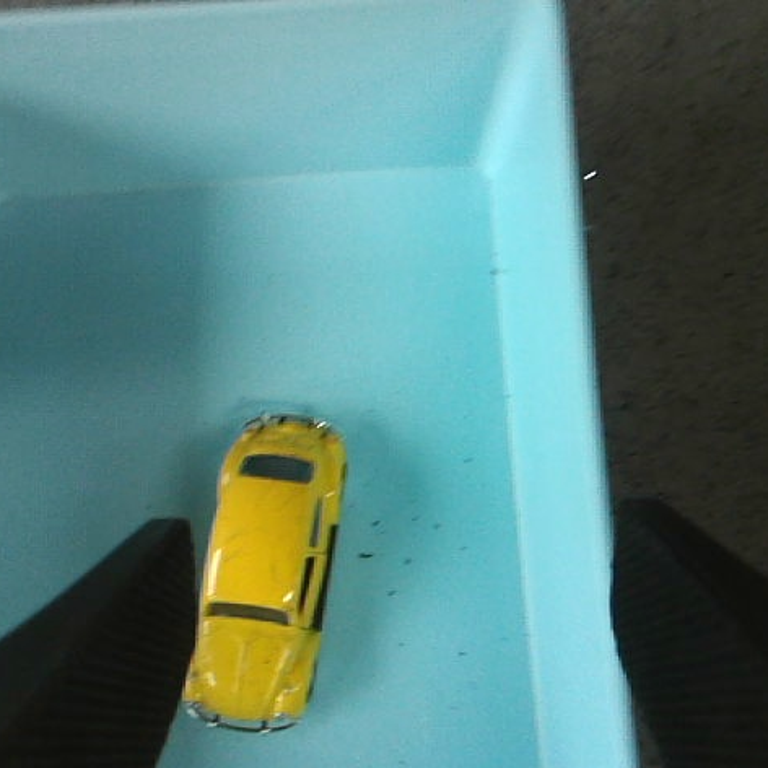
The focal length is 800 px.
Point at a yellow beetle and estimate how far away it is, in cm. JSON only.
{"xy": [282, 480], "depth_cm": 29.1}
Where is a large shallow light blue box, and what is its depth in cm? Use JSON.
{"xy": [191, 218], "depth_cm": 35.0}
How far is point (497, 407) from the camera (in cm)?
32.9
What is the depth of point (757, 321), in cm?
34.4
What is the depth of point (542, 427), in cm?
27.9
